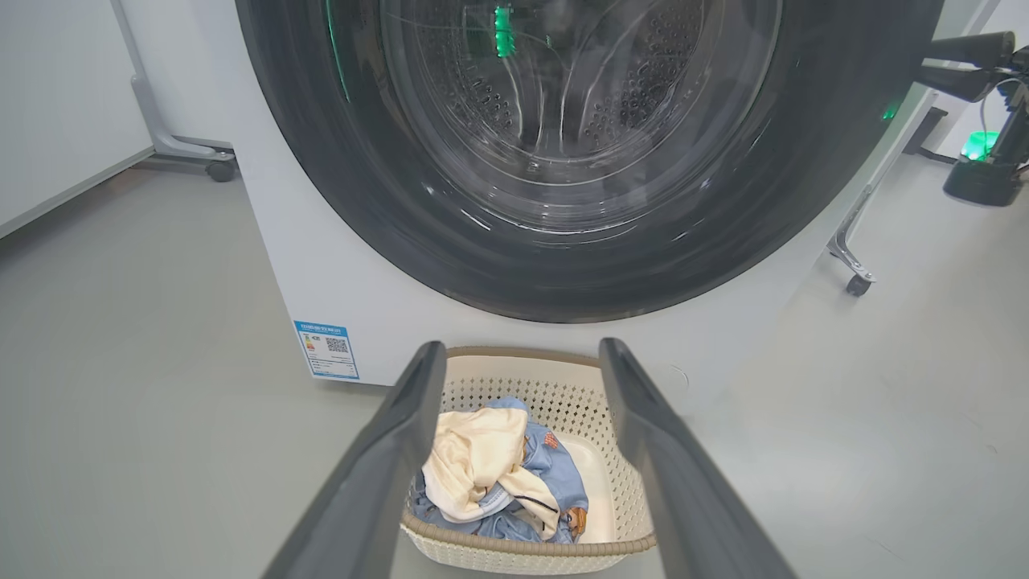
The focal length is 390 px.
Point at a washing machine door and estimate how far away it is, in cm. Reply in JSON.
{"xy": [371, 217], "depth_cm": 36.1}
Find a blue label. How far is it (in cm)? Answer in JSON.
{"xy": [325, 351], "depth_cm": 52.2}
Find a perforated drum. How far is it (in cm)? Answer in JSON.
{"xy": [644, 88], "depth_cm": 34.6}
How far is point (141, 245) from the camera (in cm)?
75.6
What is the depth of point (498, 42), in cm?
32.5
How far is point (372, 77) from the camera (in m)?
0.305
